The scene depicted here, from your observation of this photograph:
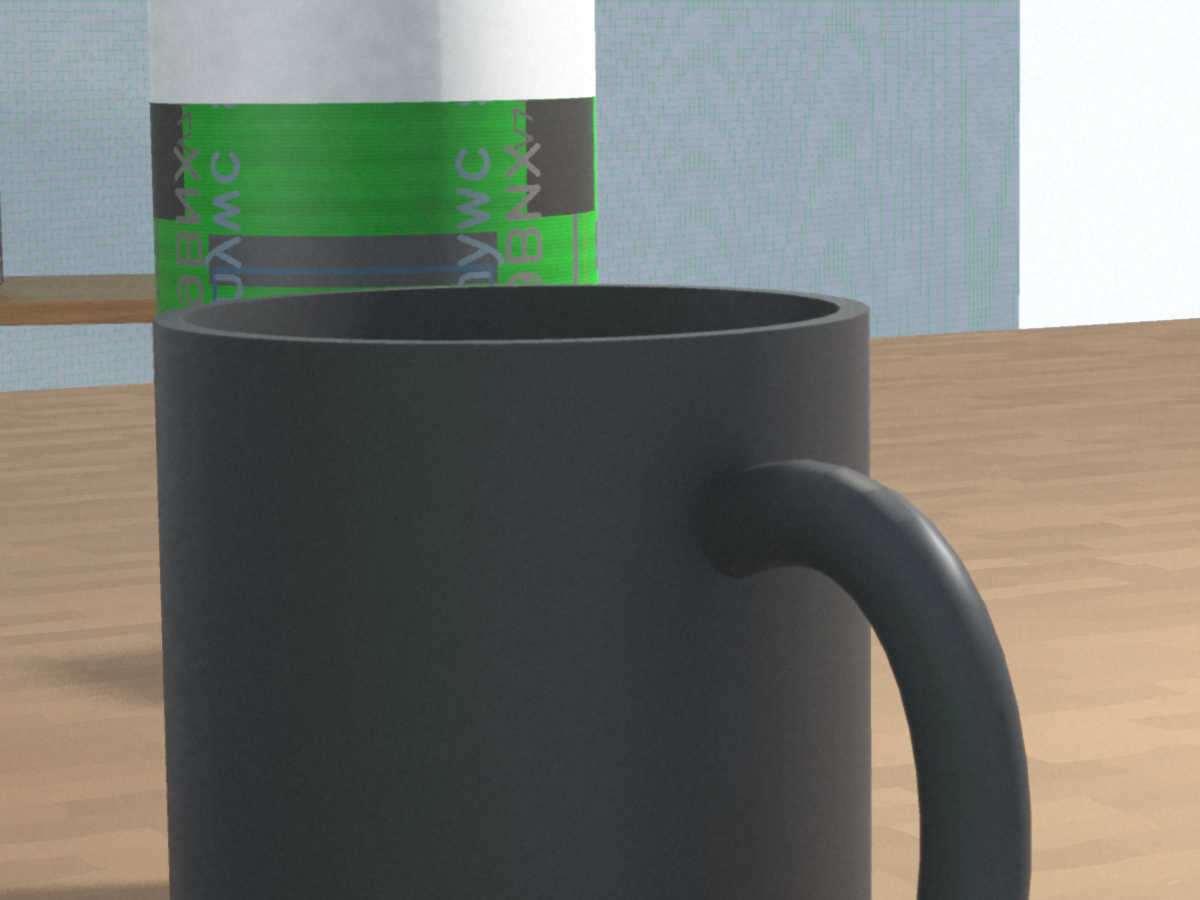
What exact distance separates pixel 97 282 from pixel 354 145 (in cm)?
209.3

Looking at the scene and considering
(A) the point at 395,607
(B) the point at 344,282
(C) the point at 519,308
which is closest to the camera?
(A) the point at 395,607

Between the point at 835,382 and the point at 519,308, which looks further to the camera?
the point at 519,308

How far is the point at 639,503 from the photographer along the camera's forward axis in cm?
30.6

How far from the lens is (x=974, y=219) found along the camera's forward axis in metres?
5.35

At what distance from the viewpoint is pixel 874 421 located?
105.0 cm

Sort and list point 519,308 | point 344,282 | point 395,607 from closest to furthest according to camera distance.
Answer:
point 395,607 < point 519,308 < point 344,282

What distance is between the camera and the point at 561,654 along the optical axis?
0.31 meters

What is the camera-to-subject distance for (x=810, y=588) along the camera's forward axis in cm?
32.0

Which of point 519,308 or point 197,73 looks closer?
point 519,308

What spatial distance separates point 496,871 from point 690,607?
0.101ft

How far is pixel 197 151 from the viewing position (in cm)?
42.4

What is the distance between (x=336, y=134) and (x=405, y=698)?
125 mm

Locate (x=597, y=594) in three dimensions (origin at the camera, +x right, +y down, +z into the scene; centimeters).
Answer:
(0.0, 1.4, 30.6)

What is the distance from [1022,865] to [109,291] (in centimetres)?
213.9

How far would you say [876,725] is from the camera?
58.7cm

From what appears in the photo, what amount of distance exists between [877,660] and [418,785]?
0.35 m

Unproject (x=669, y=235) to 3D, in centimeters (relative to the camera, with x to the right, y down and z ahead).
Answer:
(10.1, -31.1, 475.5)

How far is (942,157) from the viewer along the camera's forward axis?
5265 mm

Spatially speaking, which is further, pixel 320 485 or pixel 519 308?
pixel 519 308

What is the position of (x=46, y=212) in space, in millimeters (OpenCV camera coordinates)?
(-654, -281, 3873)

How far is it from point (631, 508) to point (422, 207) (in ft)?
0.39

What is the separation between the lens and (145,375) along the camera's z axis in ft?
13.15
